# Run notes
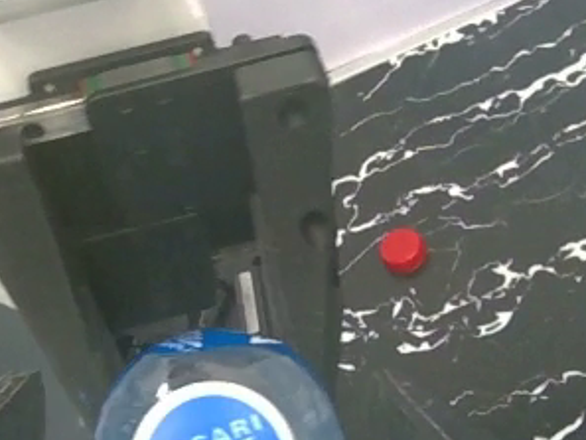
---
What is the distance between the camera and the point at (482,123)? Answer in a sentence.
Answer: I'd say 672 millimetres.
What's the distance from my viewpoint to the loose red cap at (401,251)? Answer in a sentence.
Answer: The camera is 623 millimetres from the loose red cap at (401,251).
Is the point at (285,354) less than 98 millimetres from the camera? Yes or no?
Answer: no
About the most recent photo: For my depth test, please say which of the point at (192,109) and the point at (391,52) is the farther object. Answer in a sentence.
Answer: I'd go with the point at (391,52).
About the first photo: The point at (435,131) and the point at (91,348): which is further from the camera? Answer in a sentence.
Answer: My answer is the point at (435,131).
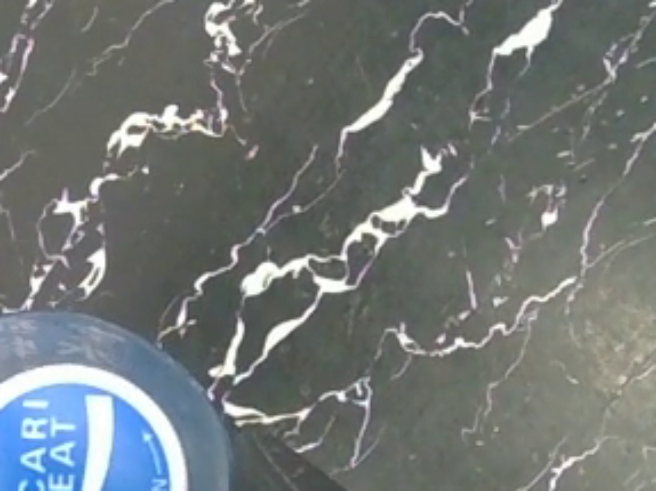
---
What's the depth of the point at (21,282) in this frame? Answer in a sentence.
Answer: It's roughly 515 millimetres from the lens.
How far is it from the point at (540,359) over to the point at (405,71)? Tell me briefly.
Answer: Approximately 147 millimetres.
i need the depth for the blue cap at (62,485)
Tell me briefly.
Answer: About 121 millimetres.
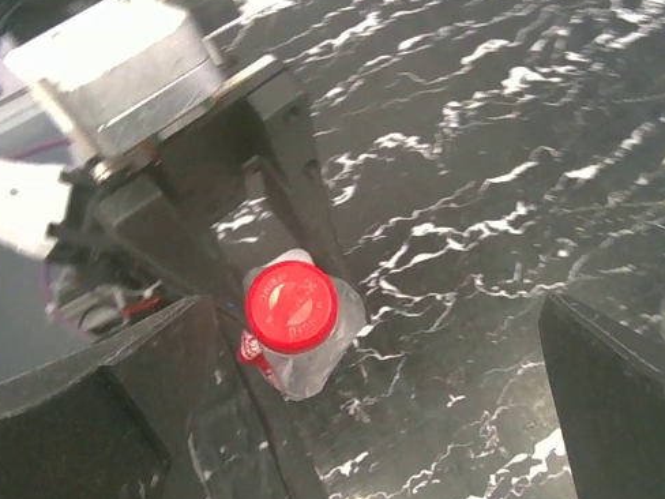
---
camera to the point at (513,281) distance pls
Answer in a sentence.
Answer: The depth is 524 millimetres.
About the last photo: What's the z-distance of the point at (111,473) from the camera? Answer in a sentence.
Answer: The camera is 98 millimetres from the point at (111,473).
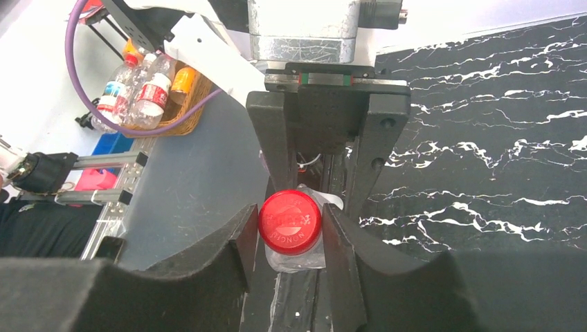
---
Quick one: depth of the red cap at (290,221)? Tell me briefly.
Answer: 142 millimetres.
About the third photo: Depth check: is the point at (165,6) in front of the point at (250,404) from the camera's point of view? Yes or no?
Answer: yes
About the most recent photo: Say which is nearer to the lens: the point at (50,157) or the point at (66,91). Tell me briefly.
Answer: The point at (50,157).
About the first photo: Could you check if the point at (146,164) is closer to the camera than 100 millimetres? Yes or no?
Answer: no
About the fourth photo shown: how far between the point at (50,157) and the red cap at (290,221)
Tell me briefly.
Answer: 1028 millimetres or so.
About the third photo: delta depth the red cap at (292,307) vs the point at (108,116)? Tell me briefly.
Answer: Approximately 41 millimetres.
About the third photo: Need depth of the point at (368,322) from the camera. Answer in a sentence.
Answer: The depth is 545 millimetres.
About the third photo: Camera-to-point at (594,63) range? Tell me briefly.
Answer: 581 millimetres.
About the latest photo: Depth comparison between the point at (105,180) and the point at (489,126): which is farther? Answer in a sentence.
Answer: I'd go with the point at (105,180).
